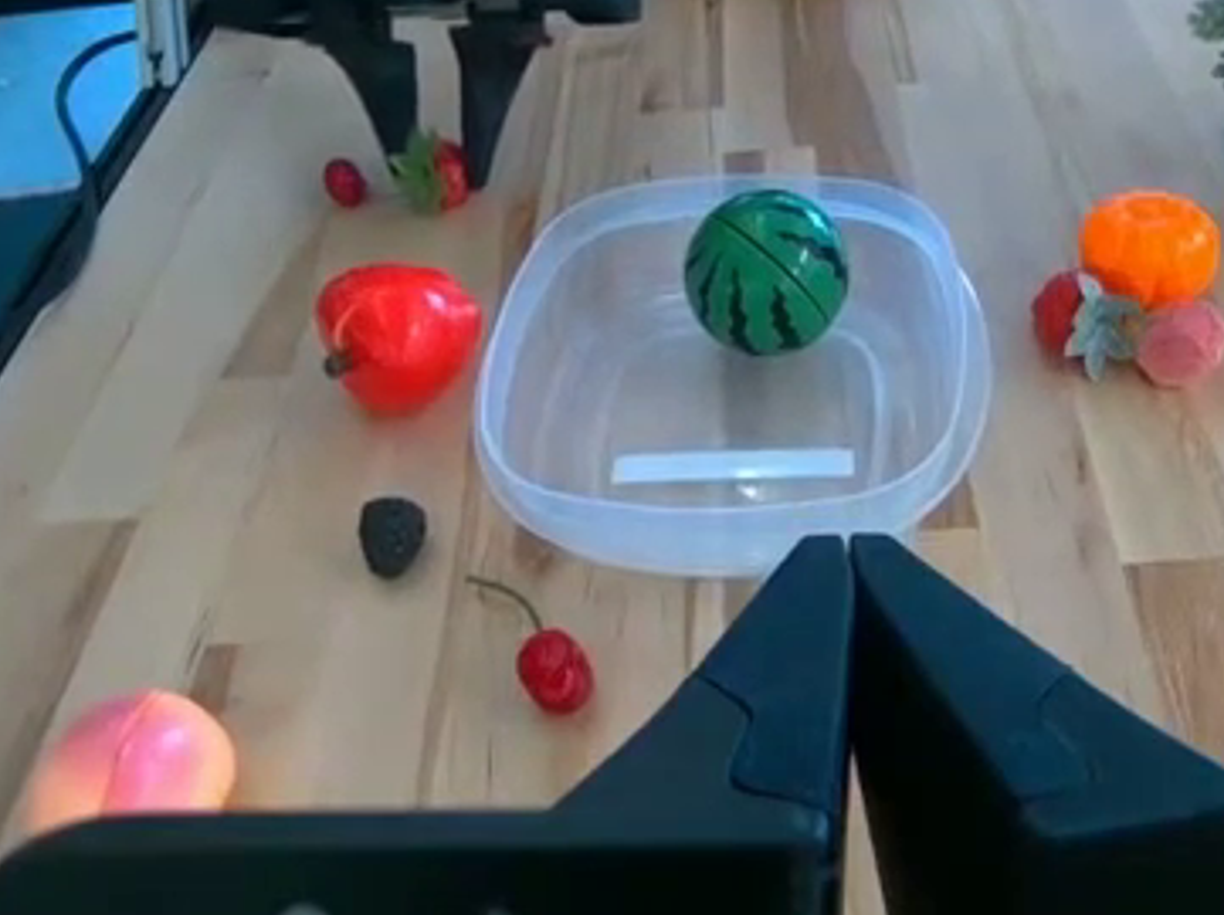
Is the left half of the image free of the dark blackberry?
No.

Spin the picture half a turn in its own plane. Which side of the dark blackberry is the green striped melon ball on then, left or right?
Left.

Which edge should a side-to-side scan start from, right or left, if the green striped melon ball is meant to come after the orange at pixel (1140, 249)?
Right.

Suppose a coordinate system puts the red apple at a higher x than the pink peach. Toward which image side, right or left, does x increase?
Right.

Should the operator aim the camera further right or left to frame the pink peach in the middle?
Left.

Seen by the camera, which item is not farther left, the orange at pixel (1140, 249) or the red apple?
The orange.

